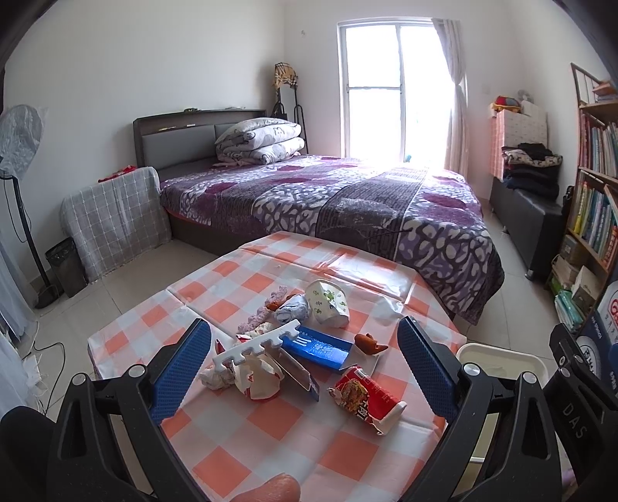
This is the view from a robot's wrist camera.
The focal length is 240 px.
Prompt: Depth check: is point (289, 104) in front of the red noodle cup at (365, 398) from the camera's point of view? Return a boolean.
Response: False

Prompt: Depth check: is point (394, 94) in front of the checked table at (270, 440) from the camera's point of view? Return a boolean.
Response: False

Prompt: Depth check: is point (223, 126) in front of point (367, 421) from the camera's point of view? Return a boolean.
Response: False

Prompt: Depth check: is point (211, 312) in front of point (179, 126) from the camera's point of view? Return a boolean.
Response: True

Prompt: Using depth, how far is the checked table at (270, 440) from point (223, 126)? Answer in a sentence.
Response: Going straight from the checked table at (270, 440) to point (223, 126) covers 8ft.

